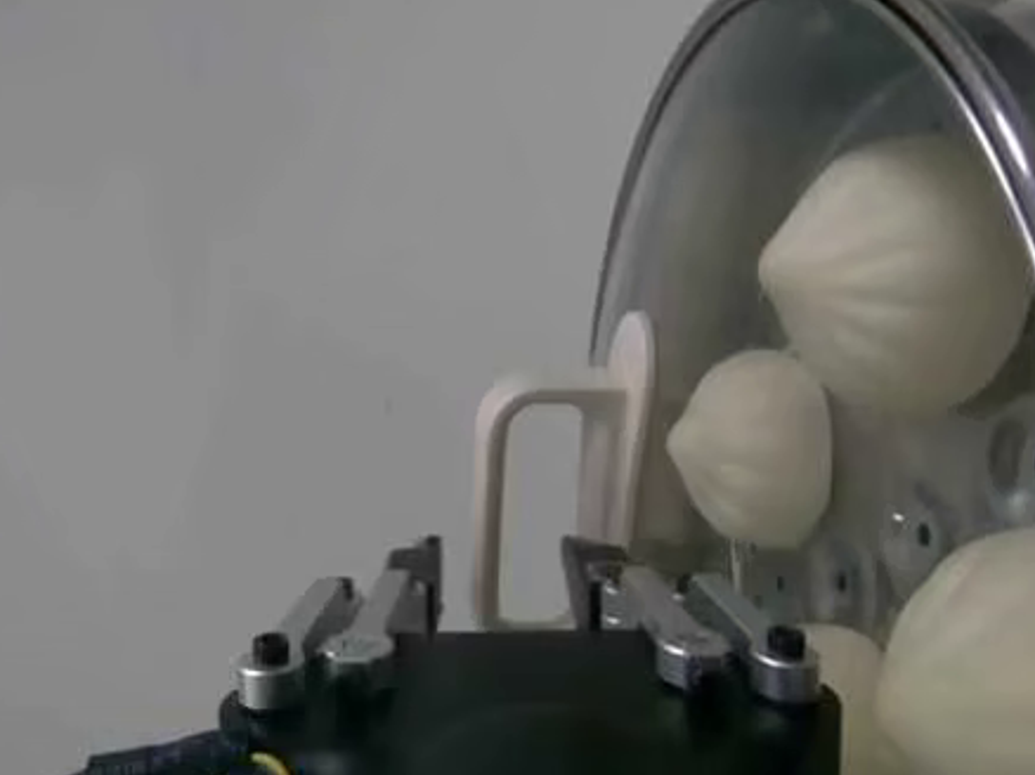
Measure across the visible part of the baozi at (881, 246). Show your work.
Physical size: about 7.6 cm
Opposite edges: (841, 156), (955, 407)
Size in the image = sqrt((955 - 841)^2 + (407 - 156)^2) = 276 px
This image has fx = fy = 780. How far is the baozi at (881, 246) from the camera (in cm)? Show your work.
Depth = focal length * physical size / size in the image = 780 * 7.6 / 276 = 21.5 cm
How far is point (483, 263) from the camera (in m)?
0.550
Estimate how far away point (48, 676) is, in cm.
59.9
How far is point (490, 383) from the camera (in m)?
0.569
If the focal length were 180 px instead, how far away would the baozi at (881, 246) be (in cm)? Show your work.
Depth = focal length * physical size / size in the image = 180 * 7.6 / 276 = 5.0 cm
